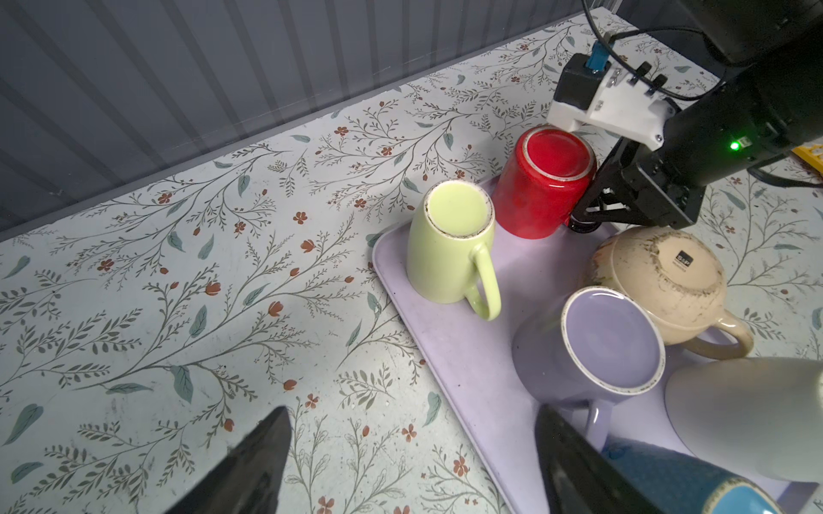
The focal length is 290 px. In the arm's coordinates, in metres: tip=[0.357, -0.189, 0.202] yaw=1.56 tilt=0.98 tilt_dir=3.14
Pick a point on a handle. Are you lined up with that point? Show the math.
Handle: at (730, 324)
Where the gripper would land if lowered straight down: (412, 430)
Offset right in the image ≈ 0.260 m
Offset up in the image ≈ 0.068 m
Image right, in the arm's axes = (cos(yaw), sin(yaw)) = (cos(1.56), sin(1.56)) = (0.011, 1.000)
Image up, in the arm's axes = (-sin(yaw), cos(yaw)) = (-1.000, 0.011)
Move = offset right × image right + offset up × image up = 0.260 × (0.011, 1.000) + 0.068 × (-1.000, 0.011) = (-0.065, 0.261) m
Goal = tip + move = (0.357, -0.189) + (-0.065, 0.261) = (0.292, 0.072) m
Length of the move = √((-0.065)² + 0.261²) = 0.269 m
Lined up (within 0.02 m)? 0.269 ≥ 0.02, so no
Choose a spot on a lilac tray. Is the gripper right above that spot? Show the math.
Lilac tray: at (464, 345)
Where the gripper would land if lowered straight down: (412, 430)
Offset right in the image ≈ 0.052 m
Offset up in the image ≈ 0.069 m
Image right, in the arm's axes = (cos(yaw), sin(yaw)) = (cos(1.56), sin(1.56)) = (0.011, 1.000)
Image up, in the arm's axes = (-sin(yaw), cos(yaw)) = (-1.000, 0.011)
Move = offset right × image right + offset up × image up = 0.052 × (0.011, 1.000) + 0.069 × (-1.000, 0.011) = (-0.068, 0.053) m
Goal = tip + move = (0.357, -0.189) + (-0.068, 0.053) = (0.289, -0.136) m
Length of the move = √((-0.068)² + 0.053²) = 0.086 m
Lined up (within 0.02 m)? 0.086 ≥ 0.02, so no
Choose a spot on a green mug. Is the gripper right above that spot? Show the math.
Green mug: at (452, 223)
Where the gripper would land if lowered straight down: (412, 430)
Offset right in the image ≈ 0.034 m
Offset up in the image ≈ 0.132 m
Image right, in the arm's axes = (cos(yaw), sin(yaw)) = (cos(1.56), sin(1.56)) = (0.011, 1.000)
Image up, in the arm's axes = (-sin(yaw), cos(yaw)) = (-1.000, 0.011)
Move = offset right × image right + offset up × image up = 0.034 × (0.011, 1.000) + 0.132 × (-1.000, 0.011) = (-0.132, 0.035) m
Goal = tip + move = (0.357, -0.189) + (-0.132, 0.035) = (0.225, -0.154) m
Length of the move = √((-0.132)² + 0.035²) = 0.137 m
Lined up (within 0.02 m)? 0.137 ≥ 0.02, so no
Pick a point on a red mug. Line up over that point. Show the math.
Red mug: at (550, 168)
Where the gripper would land if lowered straight down: (412, 430)
Offset right in the image ≈ 0.136 m
Offset up in the image ≈ 0.205 m
Image right, in the arm's axes = (cos(yaw), sin(yaw)) = (cos(1.56), sin(1.56)) = (0.011, 1.000)
Image up, in the arm's axes = (-sin(yaw), cos(yaw)) = (-1.000, 0.011)
Move = offset right × image right + offset up × image up = 0.136 × (0.011, 1.000) + 0.205 × (-1.000, 0.011) = (-0.204, 0.138) m
Goal = tip + move = (0.357, -0.189) + (-0.204, 0.138) = (0.153, -0.051) m
Length of the move = √((-0.204)² + 0.138²) = 0.246 m
Lined up already (within 0.02 m)? 0.246 ≥ 0.02, so no
